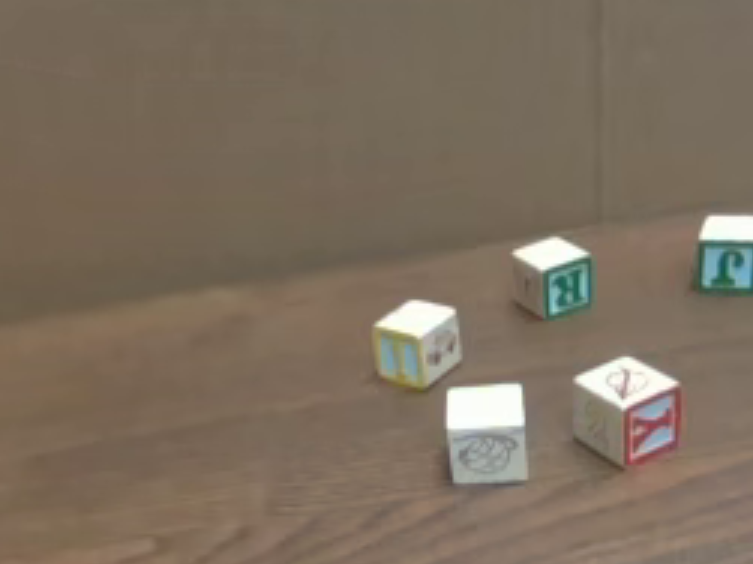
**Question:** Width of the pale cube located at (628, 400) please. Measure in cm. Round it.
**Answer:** 4

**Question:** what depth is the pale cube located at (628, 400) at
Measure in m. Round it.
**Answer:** 0.38

